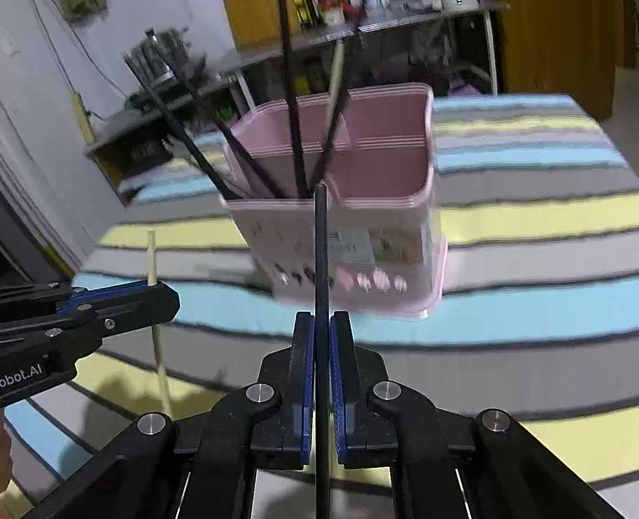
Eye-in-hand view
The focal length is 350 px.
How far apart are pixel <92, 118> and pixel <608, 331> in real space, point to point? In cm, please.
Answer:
177.6 cm
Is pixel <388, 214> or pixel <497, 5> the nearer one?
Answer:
pixel <388, 214>
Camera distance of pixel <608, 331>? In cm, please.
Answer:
18.4 cm
